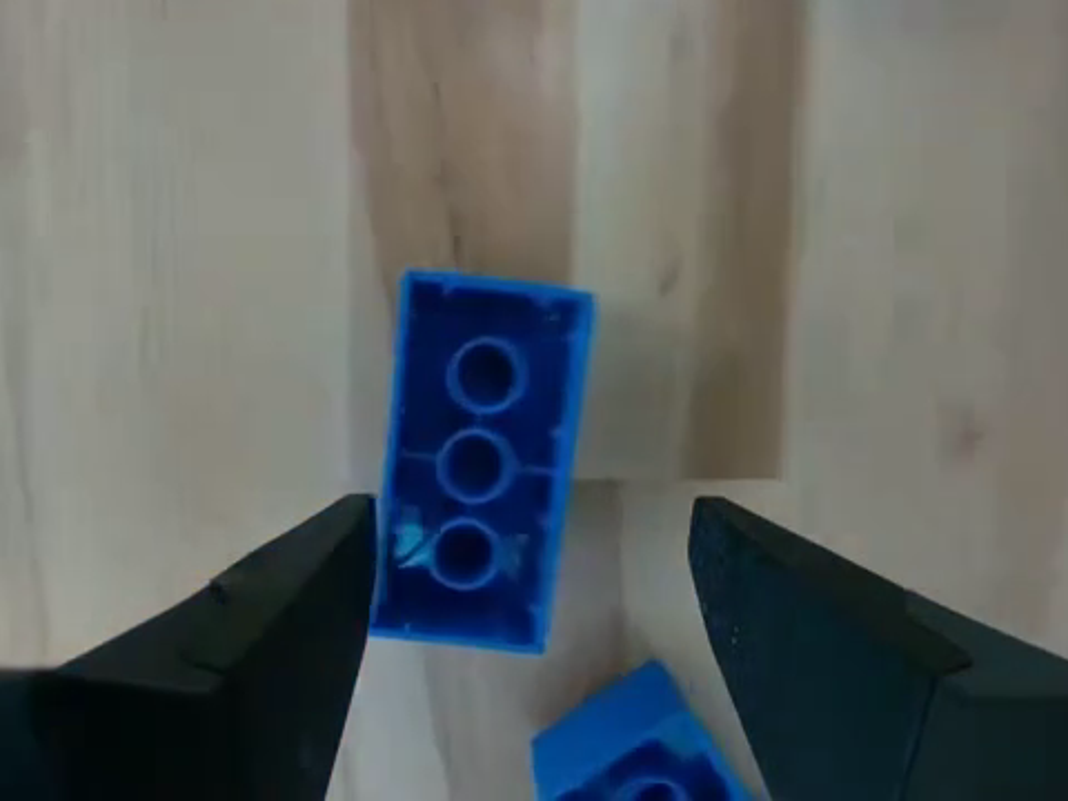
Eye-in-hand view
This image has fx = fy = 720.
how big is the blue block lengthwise 0.061 m
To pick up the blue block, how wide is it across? 0.031 m
